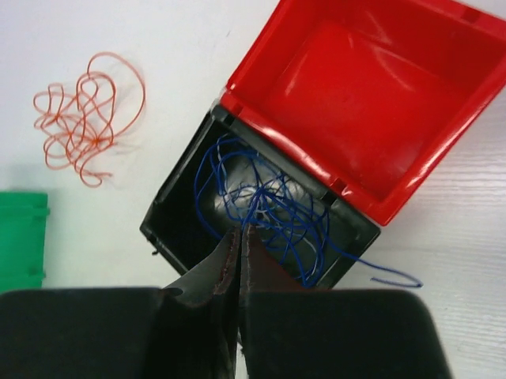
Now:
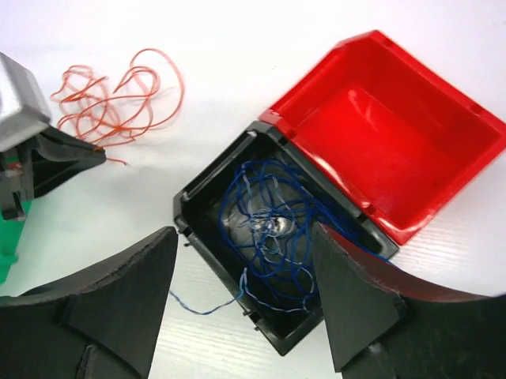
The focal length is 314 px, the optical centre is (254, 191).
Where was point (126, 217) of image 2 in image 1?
[119, 227]
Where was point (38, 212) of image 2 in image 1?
[51, 233]
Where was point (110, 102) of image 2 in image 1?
[83, 116]
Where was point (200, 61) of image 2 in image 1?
[155, 49]
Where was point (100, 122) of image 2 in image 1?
[83, 137]
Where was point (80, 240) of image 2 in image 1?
[87, 254]
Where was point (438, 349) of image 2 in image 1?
on the gripper
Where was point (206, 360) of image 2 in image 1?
hidden
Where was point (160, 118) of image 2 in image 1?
[129, 120]
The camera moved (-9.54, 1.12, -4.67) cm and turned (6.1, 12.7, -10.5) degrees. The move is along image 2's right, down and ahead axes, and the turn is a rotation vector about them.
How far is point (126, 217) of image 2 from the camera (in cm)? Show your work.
Same point in image 1: (119, 227)
Lens distortion: small
Corrected for the turn = (119, 227) rotated by (-6.1, -12.7, 10.5) degrees = (15, 232)
Shift in x = 15 - 126 = -111 px
Pixels from centre = 15 - 254 = -239 px
Depth = (focal length * move right - pixels from centre * move ahead) / shift = (314 * (-9.54) - (-239) * (-4.67)) / (-111) = (-2995.56 - 1116.13) / (-111) = -4111.69 / (-111) = 37.0 cm
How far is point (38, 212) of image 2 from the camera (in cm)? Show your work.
Same point in image 1: (51, 233)
Lens distortion: small
Corrected for the turn = (51, 233) rotated by (-6.1, -12.7, 10.5) degrees = (-80, 226)
Shift in x = -80 - 38 = -118 px
Pixels from centre = -80 - 254 = -334 px
Depth = (focal length * move right - pixels from centre * move ahead) / shift = (314 * (-9.54) - (-334) * (-4.67)) / (-118) = (-2995.56 - 1559.78) / (-118) = -4555.34 / (-118) = 38.6 cm
